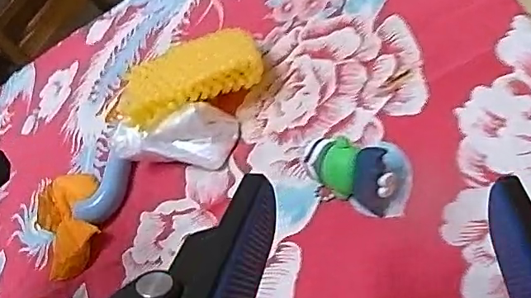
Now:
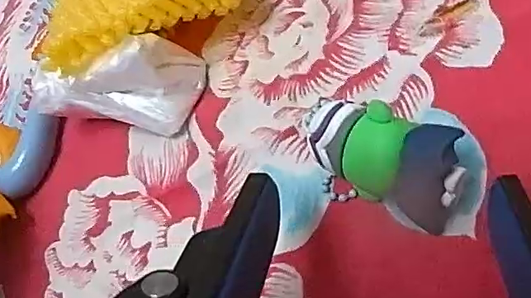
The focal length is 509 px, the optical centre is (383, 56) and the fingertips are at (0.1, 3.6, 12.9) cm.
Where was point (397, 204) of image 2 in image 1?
[357, 199]
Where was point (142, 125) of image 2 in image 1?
[196, 163]
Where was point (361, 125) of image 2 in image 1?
[332, 150]
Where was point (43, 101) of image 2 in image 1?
[122, 149]
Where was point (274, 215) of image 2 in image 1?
[271, 211]
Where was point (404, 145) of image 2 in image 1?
[356, 161]
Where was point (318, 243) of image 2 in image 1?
[311, 228]
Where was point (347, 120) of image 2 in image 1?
[323, 148]
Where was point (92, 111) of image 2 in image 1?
[160, 155]
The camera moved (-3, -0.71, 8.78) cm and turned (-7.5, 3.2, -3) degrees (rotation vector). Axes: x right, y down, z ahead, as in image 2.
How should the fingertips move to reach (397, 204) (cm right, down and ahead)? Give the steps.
In image 1: (357, 199)
Lens distortion: small
Without the rotation = (357, 199) rotated by (7.5, -3.2, 3) degrees = (324, 128)
Shift in y = 128 − 204 = -76 px
Pixels from centre = 128 − 56 = 72 px
Depth = (focal length × move down − pixels from centre × move ahead) / shift = (509 × (-0.71) − 72 × 8.78) / (-76) = (-361.39 − 632.16) / (-76) = -993.55 / (-76) = 13.1 cm
Right of the camera = (x − centre x) × depth / focal length = (397 − 383) × 13.1 / 509 = 0.4 cm
Down from the camera = (y − centre y) × depth / focal length = (204 − 56) × 13.1 / 509 = 3.8 cm
Offset = (right, down, depth) − fingertips = (0.4, 3.8, 13.1) − (0.1, 3.6, 12.9) = (0.3, 0.2, 0.2) cm
Between the fingers? yes
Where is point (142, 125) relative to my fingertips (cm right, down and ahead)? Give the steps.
In image 1: (196, 163)
Lens distortion: too large to triangulate
Depth ≈ 17.0 cm
Right of the camera ≈ -8.8 cm
Down from the camera ≈ 2.5 cm
Offset = (right, down, depth) − fingertips = (-8.8, 2.5, 17.0) − (0.1, 3.6, 12.9) = (-8.9, -1.1, 4.1) cm
Between the fingers? no
